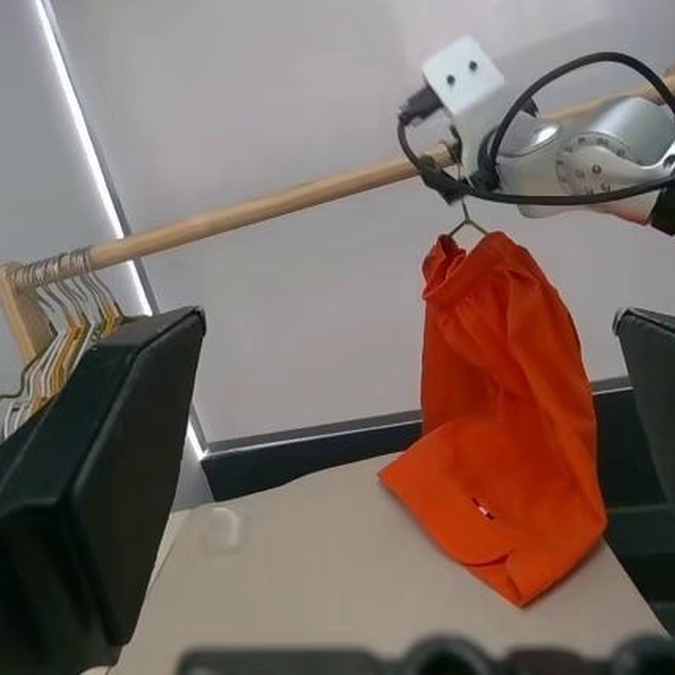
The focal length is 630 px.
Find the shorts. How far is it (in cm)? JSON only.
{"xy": [511, 391], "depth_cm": 58.7}
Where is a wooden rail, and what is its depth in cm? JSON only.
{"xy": [305, 204], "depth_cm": 67.1}
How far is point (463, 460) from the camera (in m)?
0.612
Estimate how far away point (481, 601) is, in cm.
44.3
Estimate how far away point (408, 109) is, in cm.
43.7
